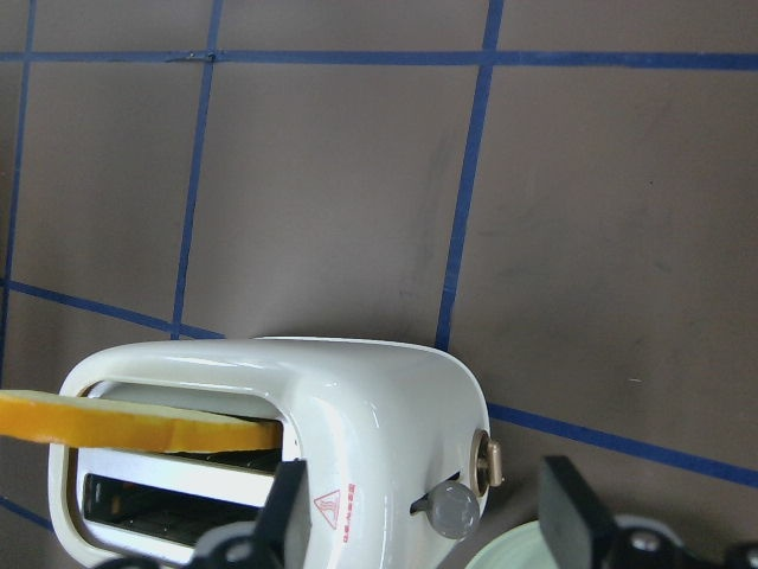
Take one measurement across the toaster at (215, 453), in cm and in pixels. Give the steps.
Physical size ≈ 26.0 cm
Edge pixels: (50, 453), (499, 453)
Size in the image = 499 - 50 = 449 px
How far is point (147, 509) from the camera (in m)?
0.318
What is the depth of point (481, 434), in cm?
32.8
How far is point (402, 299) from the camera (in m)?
0.406
